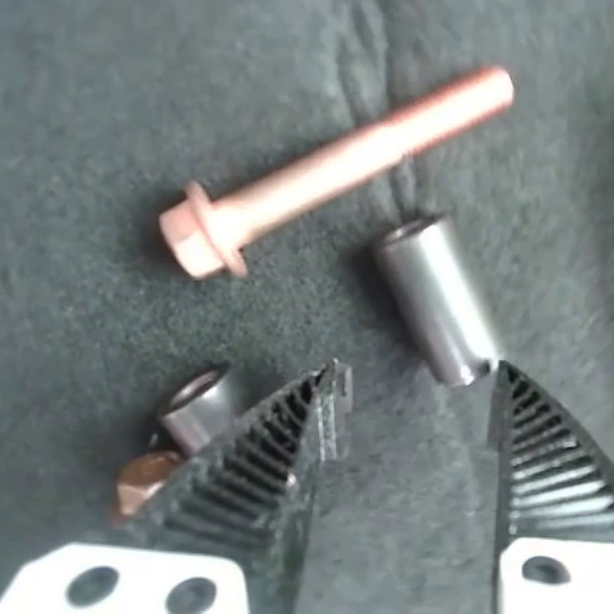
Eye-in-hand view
1. Tell me how long the bare sleeve at (437, 298) is, end to end. I need it in centimetres.
3.5
2. Not the length, the width: how wide is the bare sleeve at (437, 298)? I need it in centimetres.
1.7
3. What's the spatial distance between the bare sleeve at (437, 298) and the loose bolt at (335, 171)? I need it in centimetres.
3.2
4. What's the depth to the bare sleeve at (437, 298)? I need it in centimetres.
12.2
